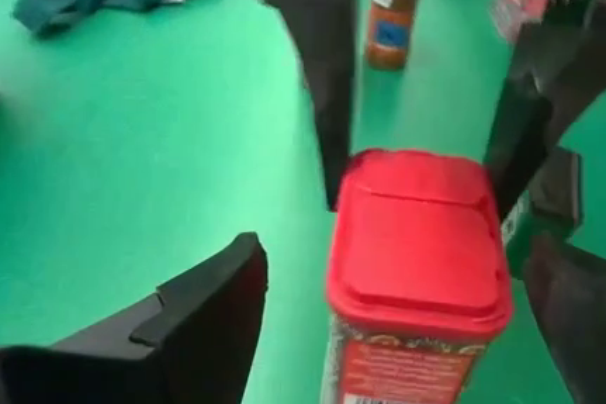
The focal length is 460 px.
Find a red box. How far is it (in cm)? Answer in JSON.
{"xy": [418, 265], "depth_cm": 11.6}
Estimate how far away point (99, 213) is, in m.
0.326
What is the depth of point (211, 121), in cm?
39.0
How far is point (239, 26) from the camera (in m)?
0.478
